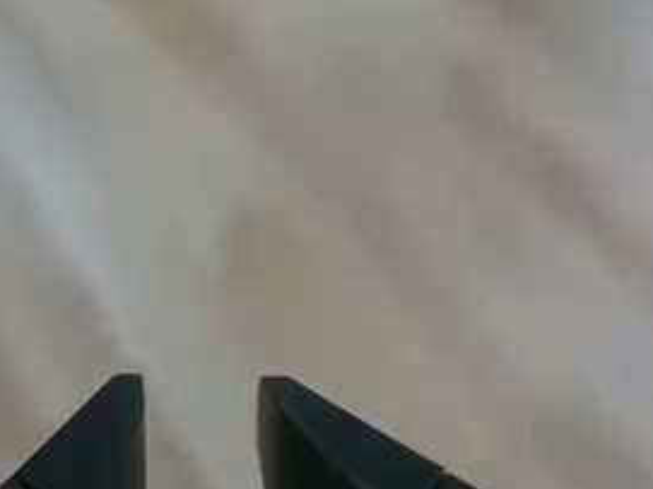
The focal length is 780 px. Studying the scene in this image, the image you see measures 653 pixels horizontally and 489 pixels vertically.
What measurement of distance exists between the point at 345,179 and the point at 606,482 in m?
0.15

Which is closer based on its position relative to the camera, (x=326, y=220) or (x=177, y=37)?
(x=326, y=220)

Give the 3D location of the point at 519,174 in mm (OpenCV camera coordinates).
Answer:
(76, -28, 350)

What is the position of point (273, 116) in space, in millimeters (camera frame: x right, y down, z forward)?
(-25, -59, 367)

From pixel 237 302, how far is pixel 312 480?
24.4 cm

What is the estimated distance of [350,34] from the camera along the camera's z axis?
0.39 metres

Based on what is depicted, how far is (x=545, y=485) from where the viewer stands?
297mm

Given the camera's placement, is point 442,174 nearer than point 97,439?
No

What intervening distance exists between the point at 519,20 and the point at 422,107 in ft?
0.20

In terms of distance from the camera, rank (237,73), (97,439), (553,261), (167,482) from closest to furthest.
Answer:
1. (97,439)
2. (167,482)
3. (553,261)
4. (237,73)

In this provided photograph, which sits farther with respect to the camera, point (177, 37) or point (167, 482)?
point (177, 37)

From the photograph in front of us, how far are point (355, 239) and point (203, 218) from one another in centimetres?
6.6

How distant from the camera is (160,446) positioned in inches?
11.92

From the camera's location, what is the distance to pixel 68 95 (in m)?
0.38

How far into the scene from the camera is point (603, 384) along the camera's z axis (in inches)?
12.29

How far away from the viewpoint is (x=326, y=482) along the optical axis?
83mm

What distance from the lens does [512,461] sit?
0.985 feet

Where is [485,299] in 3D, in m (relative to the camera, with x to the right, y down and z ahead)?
(0.060, 0.022, 0.327)

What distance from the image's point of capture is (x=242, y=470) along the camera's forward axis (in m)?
0.30

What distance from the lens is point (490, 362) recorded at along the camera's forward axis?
31.6cm

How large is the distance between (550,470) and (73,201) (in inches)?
8.86

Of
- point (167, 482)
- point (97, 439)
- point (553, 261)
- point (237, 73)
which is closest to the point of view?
point (97, 439)

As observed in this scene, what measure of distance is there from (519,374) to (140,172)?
18.1 centimetres
